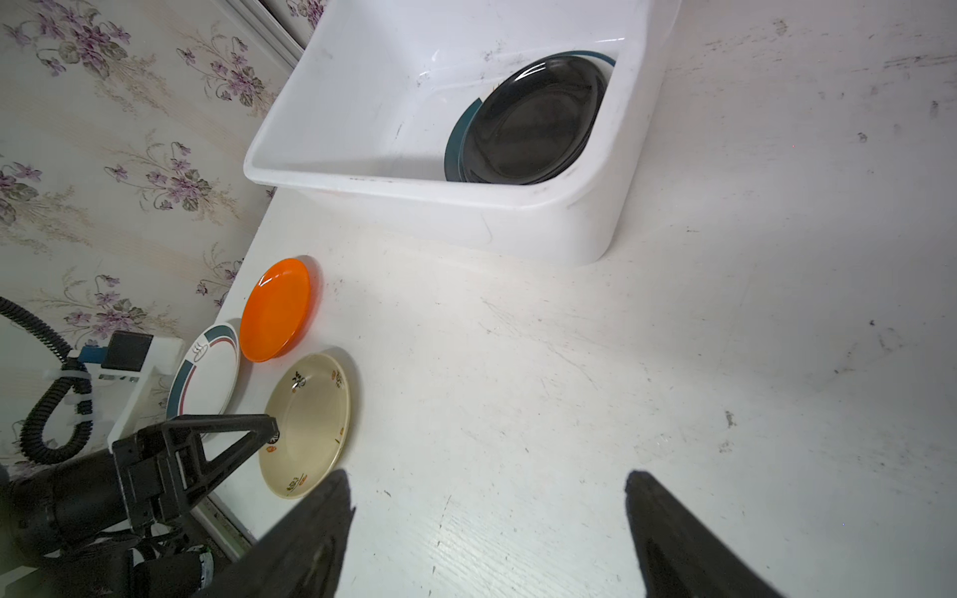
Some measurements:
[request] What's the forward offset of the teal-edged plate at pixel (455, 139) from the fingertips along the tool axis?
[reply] 36.7 cm.
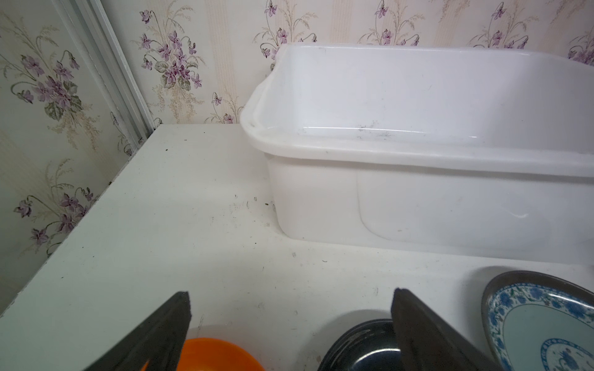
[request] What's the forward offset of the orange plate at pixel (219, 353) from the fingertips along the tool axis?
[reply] 2.6 cm.
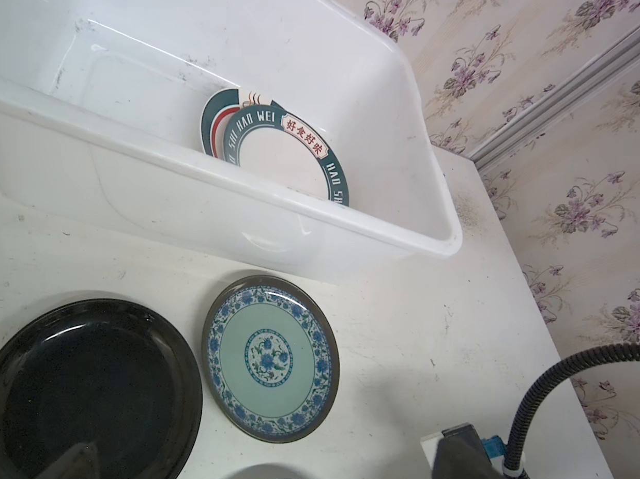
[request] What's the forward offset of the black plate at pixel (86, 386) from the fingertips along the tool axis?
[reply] 12.9 cm.
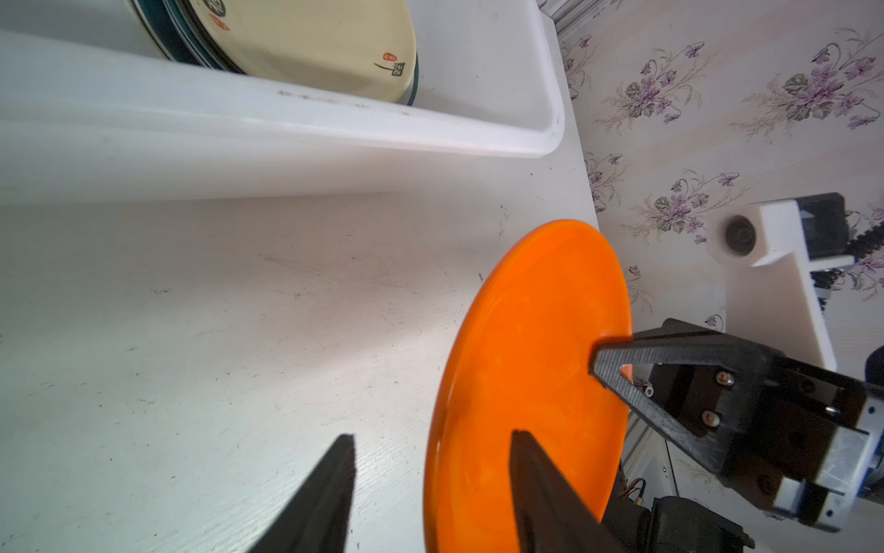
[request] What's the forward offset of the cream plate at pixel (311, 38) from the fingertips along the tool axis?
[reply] 21.6 cm.
